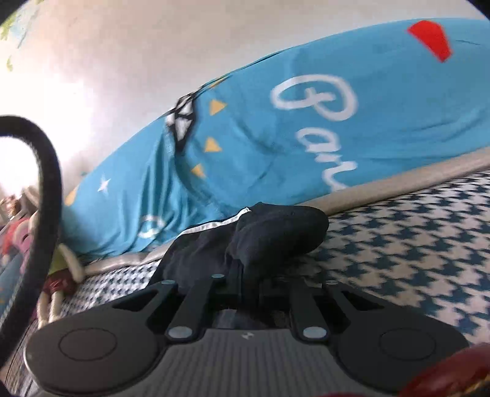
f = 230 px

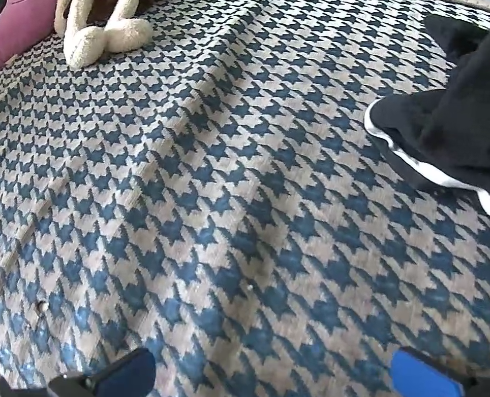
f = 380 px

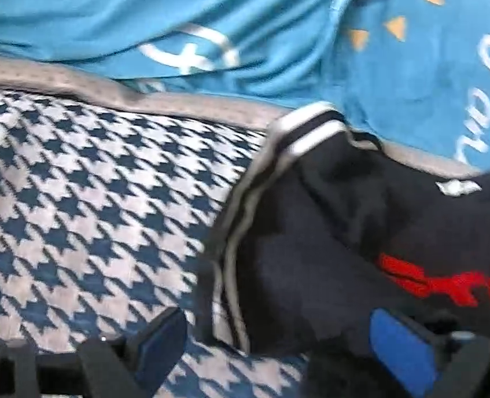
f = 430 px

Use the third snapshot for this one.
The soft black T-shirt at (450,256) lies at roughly 273 mm from the camera.
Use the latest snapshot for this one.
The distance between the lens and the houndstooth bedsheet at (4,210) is 205 mm.
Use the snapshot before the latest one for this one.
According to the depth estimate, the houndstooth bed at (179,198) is 227 mm from the camera.
